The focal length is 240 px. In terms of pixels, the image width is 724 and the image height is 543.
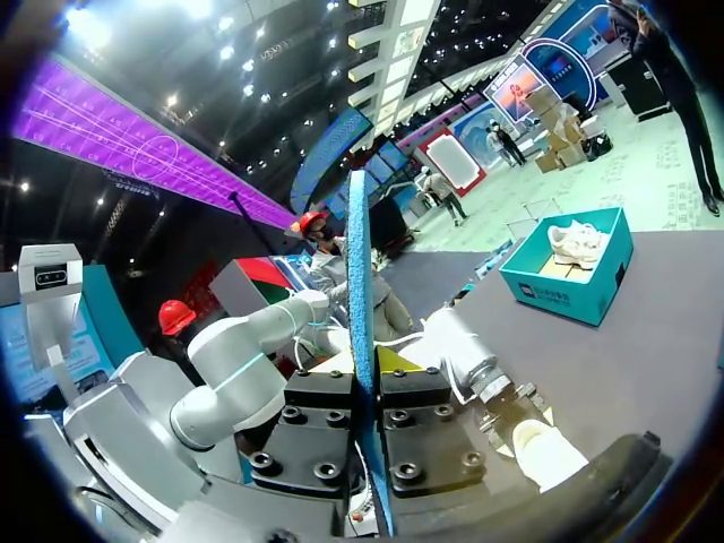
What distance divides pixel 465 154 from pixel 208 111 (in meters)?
7.910

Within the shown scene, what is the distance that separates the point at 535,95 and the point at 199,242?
924.7 cm

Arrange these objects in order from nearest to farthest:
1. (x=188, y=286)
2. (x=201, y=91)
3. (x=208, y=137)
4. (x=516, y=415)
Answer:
(x=516, y=415)
(x=201, y=91)
(x=208, y=137)
(x=188, y=286)

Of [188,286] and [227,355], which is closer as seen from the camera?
[227,355]

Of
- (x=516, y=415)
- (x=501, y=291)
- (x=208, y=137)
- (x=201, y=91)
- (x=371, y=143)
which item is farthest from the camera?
(x=371, y=143)

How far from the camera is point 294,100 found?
5689 mm

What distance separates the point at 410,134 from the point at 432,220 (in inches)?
130.35

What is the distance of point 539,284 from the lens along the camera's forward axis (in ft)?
1.697

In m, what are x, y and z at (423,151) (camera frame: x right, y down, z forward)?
(1.954, -3.785, 7.539)

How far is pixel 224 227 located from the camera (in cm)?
706.0

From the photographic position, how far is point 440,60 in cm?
607.5

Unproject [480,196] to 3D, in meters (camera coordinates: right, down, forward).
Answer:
(3.210, -1.820, 6.110)

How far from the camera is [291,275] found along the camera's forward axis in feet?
22.086

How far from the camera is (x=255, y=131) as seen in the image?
5827 mm

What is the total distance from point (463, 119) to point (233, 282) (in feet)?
28.590

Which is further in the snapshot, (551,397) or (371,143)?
(371,143)

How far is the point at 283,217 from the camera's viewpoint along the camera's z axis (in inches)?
322.15

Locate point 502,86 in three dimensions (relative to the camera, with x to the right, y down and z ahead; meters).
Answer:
(4.417, -5.659, 5.322)

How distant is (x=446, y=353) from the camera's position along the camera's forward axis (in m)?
0.464

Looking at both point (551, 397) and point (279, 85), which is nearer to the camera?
point (551, 397)

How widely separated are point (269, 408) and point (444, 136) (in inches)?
345.96

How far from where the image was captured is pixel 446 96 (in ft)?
24.610

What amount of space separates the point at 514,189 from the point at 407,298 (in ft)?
11.085
